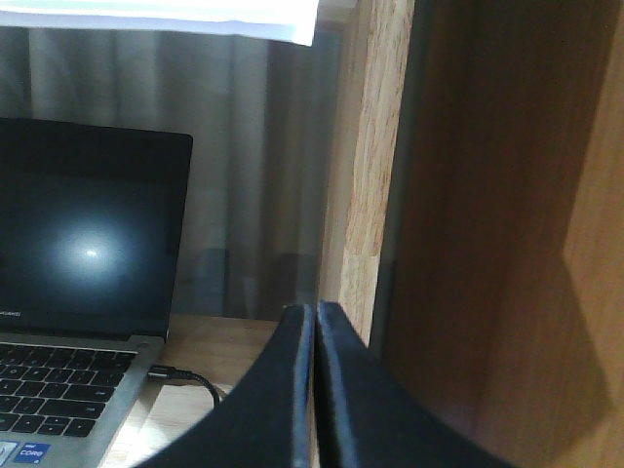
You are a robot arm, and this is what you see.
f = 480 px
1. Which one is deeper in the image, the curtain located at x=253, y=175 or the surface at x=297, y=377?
The curtain located at x=253, y=175
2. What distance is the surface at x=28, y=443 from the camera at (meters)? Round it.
0.33 m
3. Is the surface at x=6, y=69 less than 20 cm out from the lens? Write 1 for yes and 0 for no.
0
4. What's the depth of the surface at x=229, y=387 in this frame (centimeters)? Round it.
43 cm
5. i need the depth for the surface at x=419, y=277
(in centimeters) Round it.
61 cm
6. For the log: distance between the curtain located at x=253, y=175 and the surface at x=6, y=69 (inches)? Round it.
12 in
